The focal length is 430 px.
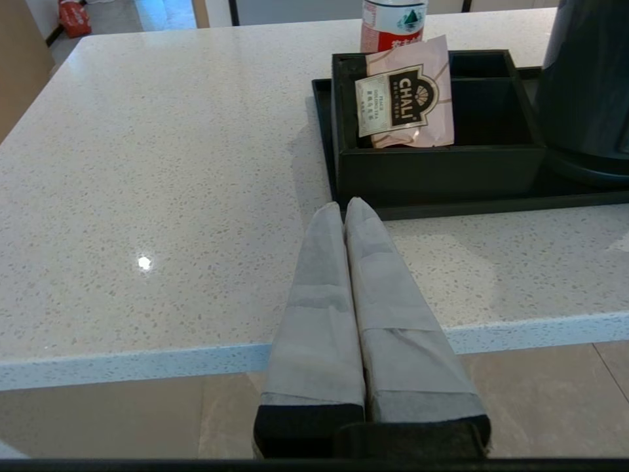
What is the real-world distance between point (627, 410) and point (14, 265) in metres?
1.354

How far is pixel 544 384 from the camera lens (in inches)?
45.03

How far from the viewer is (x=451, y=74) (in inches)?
16.06

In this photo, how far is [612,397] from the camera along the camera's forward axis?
1.115 metres

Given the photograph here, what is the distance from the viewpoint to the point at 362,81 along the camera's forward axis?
37.2cm

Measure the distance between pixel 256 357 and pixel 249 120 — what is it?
296mm

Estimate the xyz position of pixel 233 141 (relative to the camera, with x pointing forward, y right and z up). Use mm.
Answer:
(467, -88, 102)

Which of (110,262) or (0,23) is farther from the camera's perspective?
(0,23)

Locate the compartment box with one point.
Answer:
(441, 168)

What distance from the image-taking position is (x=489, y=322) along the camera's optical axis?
30.5 centimetres

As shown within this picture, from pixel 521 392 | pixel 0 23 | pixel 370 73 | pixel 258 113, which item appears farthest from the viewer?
pixel 0 23

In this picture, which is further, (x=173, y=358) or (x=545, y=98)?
(x=545, y=98)

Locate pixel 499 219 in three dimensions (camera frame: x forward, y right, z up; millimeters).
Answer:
(376, 162, 14)

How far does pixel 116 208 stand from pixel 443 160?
0.294m

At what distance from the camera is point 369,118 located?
36.6 centimetres

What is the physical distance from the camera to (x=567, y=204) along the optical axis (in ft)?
1.251

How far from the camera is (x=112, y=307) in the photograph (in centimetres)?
31.9

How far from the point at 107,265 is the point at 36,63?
2.623 m
